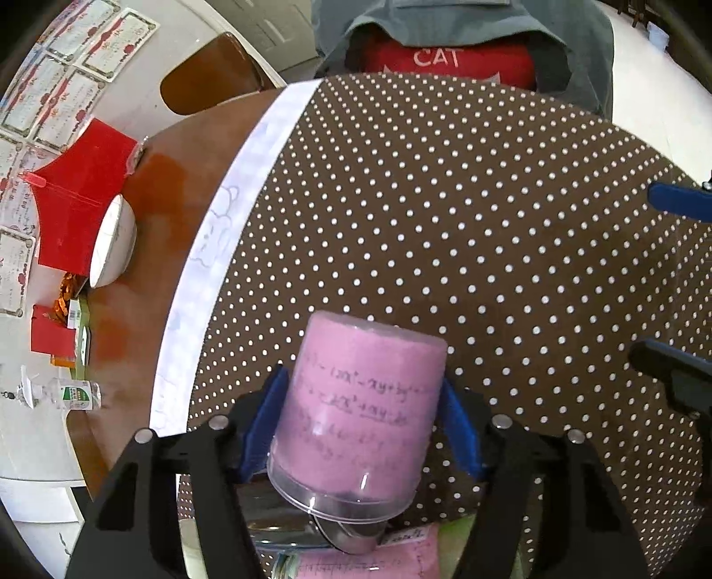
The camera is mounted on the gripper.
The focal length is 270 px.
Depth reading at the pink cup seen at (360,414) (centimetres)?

about 7.9cm

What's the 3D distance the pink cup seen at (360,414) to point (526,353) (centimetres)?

about 9.8cm

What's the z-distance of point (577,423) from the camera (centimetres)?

about 10.2cm

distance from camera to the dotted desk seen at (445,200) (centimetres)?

about 15.4cm

